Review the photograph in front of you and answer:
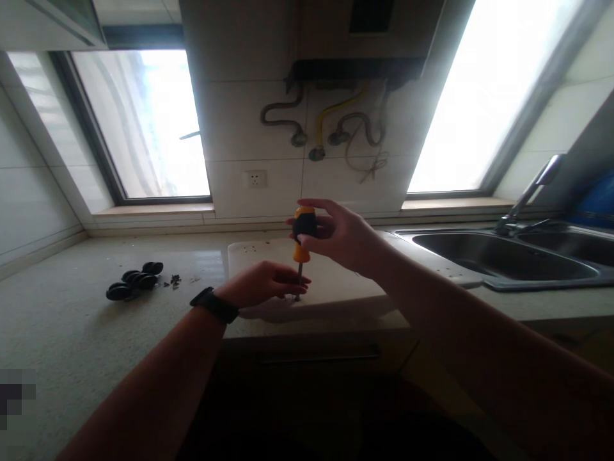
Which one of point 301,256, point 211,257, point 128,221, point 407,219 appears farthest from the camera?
point 407,219

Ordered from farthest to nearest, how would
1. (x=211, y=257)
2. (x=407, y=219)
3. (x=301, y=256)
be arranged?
1. (x=407, y=219)
2. (x=211, y=257)
3. (x=301, y=256)

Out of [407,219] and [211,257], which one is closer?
[211,257]

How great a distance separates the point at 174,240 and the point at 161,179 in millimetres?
922

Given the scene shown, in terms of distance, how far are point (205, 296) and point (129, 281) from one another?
0.333 meters

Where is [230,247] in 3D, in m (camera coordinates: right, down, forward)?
(-0.205, 0.060, 0.508)

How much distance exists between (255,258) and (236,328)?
0.190 m

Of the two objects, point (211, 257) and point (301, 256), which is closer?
point (301, 256)

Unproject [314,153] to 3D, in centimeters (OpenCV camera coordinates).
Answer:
(2.0, -37.4, 75.2)

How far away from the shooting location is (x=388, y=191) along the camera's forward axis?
3.059 feet

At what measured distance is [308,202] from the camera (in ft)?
0.915

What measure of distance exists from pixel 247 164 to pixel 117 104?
84.4cm

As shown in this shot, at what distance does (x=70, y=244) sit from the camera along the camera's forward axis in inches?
23.67

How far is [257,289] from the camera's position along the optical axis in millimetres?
279

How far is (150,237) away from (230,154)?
57.2 cm

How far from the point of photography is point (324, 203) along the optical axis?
0.893 ft

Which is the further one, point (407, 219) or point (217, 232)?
point (407, 219)

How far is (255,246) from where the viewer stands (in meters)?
0.523

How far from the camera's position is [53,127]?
1.733 ft

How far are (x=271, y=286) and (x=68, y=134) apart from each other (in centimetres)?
110.6

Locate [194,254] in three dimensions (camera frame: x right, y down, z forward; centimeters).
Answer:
(-39.9, 11.5, 64.1)

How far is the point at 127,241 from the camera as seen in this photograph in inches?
27.04

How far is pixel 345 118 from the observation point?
0.700 metres
